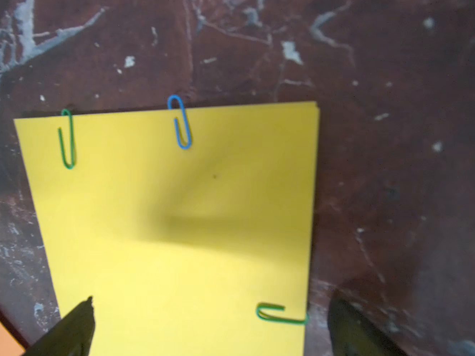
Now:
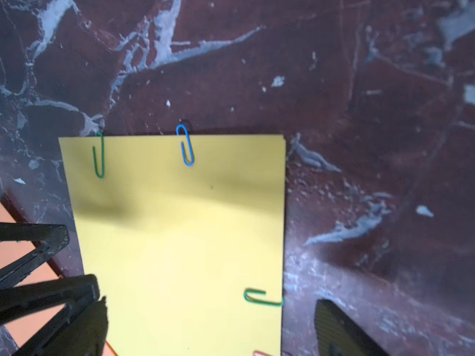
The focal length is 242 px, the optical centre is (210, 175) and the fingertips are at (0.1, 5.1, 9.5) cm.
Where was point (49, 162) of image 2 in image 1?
out of view
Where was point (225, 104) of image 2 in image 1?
[90, 91]
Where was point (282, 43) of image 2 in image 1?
[125, 22]
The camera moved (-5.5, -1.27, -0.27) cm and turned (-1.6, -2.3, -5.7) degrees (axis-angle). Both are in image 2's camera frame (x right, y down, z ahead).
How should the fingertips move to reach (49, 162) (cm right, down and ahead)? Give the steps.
In image 1: out of view, so can't triangulate
Estimated depth: about 18.1 cm
Right of the camera = (x - centre x) * depth / focal length = (49 - 210) * 18.1 / 242 = -12.0 cm
Down from the camera = (y - centre y) * depth / focal length = (162 - 175) * 18.1 / 242 = -1.0 cm
Offset = (right, down, depth) - fingertips = (-12.0, -1.0, 18.1) - (0.1, 5.1, 9.5) = (-12.1, -6.1, 8.6) cm
Is that point where the fingertips would close? no
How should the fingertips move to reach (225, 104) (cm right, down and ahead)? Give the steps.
In image 1: (90, 91)
Lens distortion: small
With the camera's turn undone = (90, 91) rotated by (1.6, 2.3, 5.7) degrees = (110, 74)
Parallax in x = 110 - 225 = -115 px
Pixels from centre = 110 - 210 = -100 px
Depth = (focal length * move right - pixels from centre * move ahead) / parallax = (242 * (-5.5) - (-100) * (-0.27)) / (-115) = (-1331 - 27) / (-115) = -1358 / (-115) = 11.8 cm
Right of the camera: about 0.7 cm
Down from the camera: about -3.2 cm
Offset = (right, down, depth) - fingertips = (0.7, -3.2, 11.8) - (0.1, 5.1, 9.5) = (0.6, -8.3, 2.3) cm
Is that point where the fingertips would close? no
